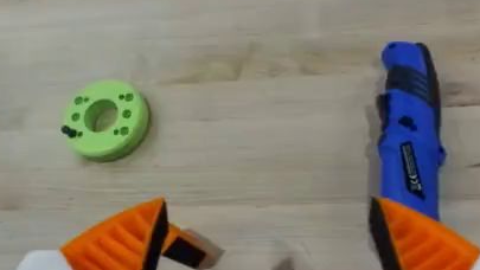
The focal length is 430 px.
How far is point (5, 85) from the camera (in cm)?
50.8
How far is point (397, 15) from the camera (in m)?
0.45
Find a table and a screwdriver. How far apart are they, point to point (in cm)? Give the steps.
Table: pixel (268, 116), depth ≈ 43.8 cm
Screwdriver: pixel (411, 129), depth ≈ 36.7 cm
Difference in the image plane ≈ 12.2 cm
Depth difference = 43.8 - 36.7 = 7.1 cm
Straight-line distance = √(difference in the image plane² + depth difference²) = √(12.2² + 7.1²) = 14.1 cm
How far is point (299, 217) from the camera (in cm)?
40.1
